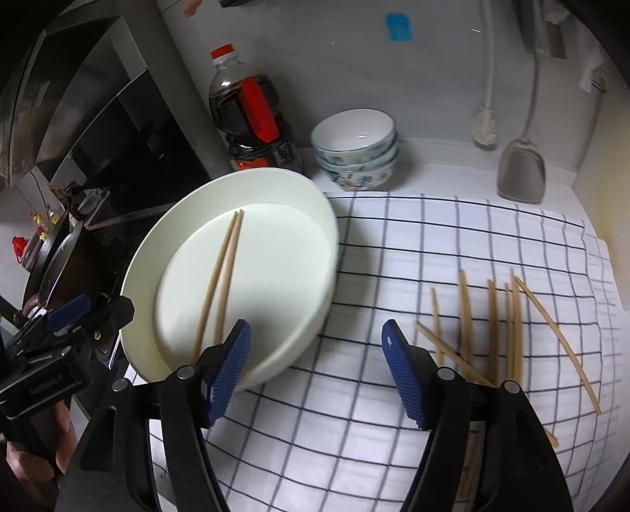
Does the surface at x=364, y=283 sit beyond the 130 millimeters mark from the camera? Yes or no?

Yes.

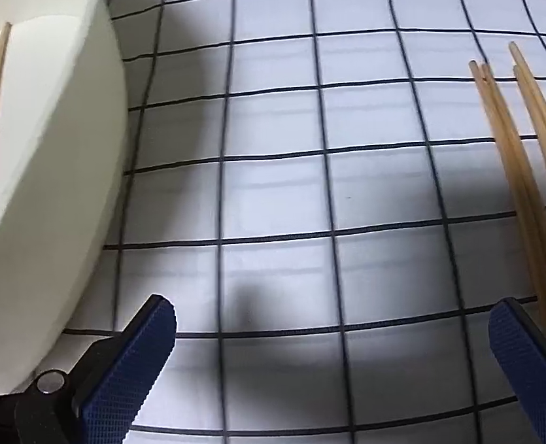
Does the surface at x=203, y=439 sit beyond the 210 millimeters mark from the camera? Yes or no?

No.

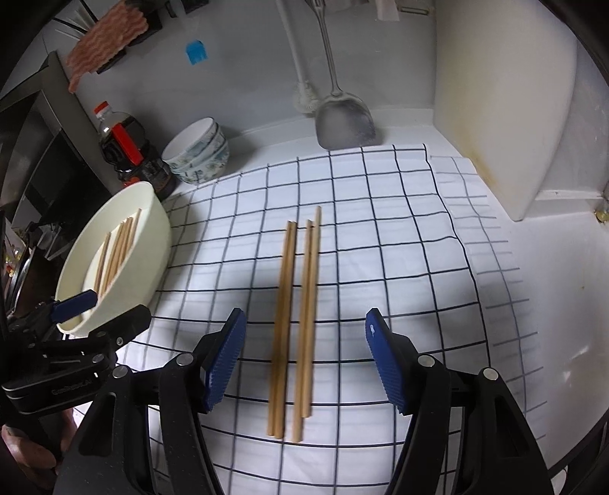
Does the surface at x=288, y=322 sit beyond the 90 millimeters mark from the camera? Yes or no?

Yes.

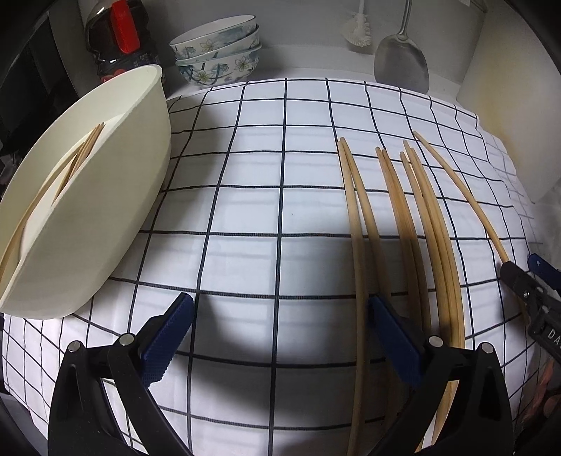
Does the surface at x=223, y=147 sit beyond the 110 millimeters mark from the camera? Yes or no?

Yes.

